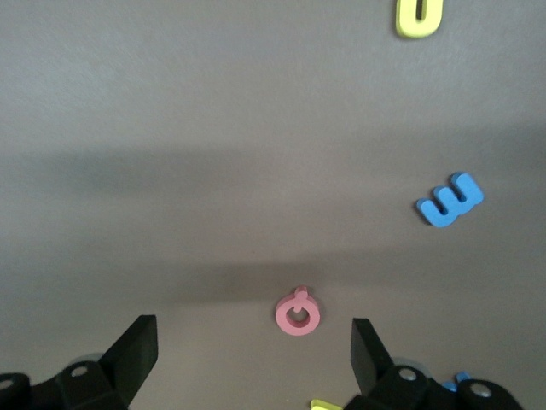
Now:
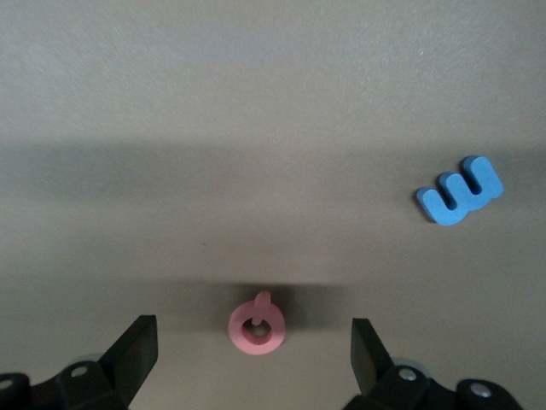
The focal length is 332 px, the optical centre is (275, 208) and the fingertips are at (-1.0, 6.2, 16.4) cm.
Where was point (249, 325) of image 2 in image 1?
[291, 312]
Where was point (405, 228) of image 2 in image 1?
[408, 230]
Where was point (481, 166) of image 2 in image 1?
[465, 180]
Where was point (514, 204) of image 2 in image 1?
[494, 206]
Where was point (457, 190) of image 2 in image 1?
[448, 200]
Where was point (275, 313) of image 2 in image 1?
[311, 302]
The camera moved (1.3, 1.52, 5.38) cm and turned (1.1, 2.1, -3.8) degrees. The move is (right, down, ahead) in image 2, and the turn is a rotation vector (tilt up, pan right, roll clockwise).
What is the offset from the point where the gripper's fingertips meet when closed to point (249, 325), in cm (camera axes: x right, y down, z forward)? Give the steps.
Match in image 1: (291, 312)
Lens distortion: small
Without the rotation = (291, 312) rotated by (-1.1, -2.1, 3.8) degrees = (272, 319)
Disparity in x = 272 - 249 = 23 px
Pixels from centre = 272 - 275 = -3 px
Depth = (focal length * move right - pixels from centre * move ahead) / disparity = (332 * 1.3 - (-3) * 5.38) / 23 = (431.6 - (-16.14)) / 23 = 447.74 / 23 = 19.5 cm
Right of the camera = (x - centre x) * depth / focal length = (249 - 275) * 19.5 / 332 = -1.5 cm
Down from the camera = (y - centre y) * depth / focal length = (325 - 208) * 19.5 / 332 = 6.9 cm
Offset = (right, down, depth) - fingertips = (-1.5, 6.9, 19.5) - (-1.0, 6.2, 16.4) = (-0.5, 0.7, 3.1) cm
Between the fingers? no
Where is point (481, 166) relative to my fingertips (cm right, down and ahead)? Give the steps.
Match in image 1: (465, 180)
Lens distortion: small
Without the rotation = (465, 180) rotated by (-1.1, -2.1, 3.8) degrees = (450, 199)
Disparity in y = 199 - 166 = 33 px
Pixels from centre = 199 - 208 = -9 px
Depth = (focal length * move down - pixels from centre * move ahead) / disparity = (332 * 1.52 - (-9) * 5.38) / 33 = (504.64 - (-48.42)) / 33 = 553.06 / 33 = 16.8 cm
Right of the camera = (x - centre x) * depth / focal length = (481 - 275) * 16.8 / 332 = 10.4 cm
Down from the camera = (y - centre y) * depth / focal length = (166 - 208) * 16.8 / 332 = -2.1 cm
Offset = (right, down, depth) - fingertips = (10.4, -2.1, 16.8) - (-1.0, 6.2, 16.4) = (11.4, -8.3, 0.4) cm
Between the fingers? no
